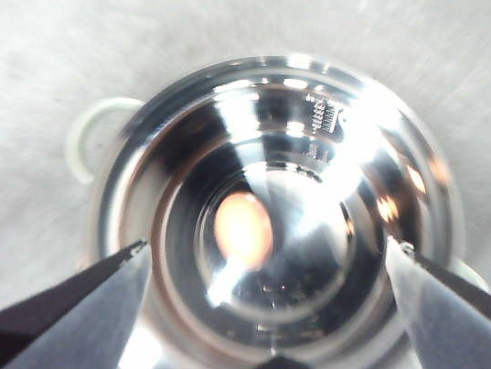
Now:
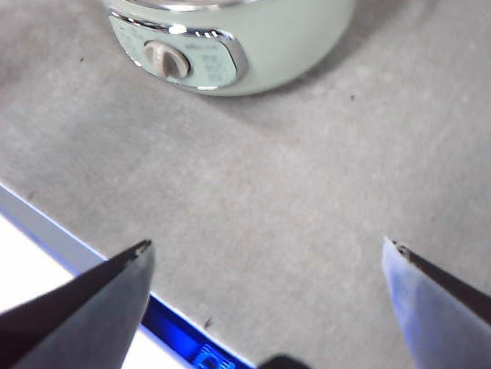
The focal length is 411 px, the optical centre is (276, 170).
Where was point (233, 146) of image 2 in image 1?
out of view
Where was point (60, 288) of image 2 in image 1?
on the gripper
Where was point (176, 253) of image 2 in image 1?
out of view
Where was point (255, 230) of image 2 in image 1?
out of view
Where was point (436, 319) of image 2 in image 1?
on the gripper
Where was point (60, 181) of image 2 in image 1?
out of view
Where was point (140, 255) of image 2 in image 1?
on the gripper
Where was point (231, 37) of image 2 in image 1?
out of view
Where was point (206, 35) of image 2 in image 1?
out of view
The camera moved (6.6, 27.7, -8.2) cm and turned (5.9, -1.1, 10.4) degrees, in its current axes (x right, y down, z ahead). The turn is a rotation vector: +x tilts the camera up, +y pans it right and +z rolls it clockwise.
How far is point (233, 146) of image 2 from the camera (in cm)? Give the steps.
Match in image 1: out of view, so can't triangulate
Estimated depth ≈ 40.2 cm
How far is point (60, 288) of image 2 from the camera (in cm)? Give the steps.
Match in image 1: it moves with the camera, so can't triangulate
Estimated depth ≈ 9.3 cm
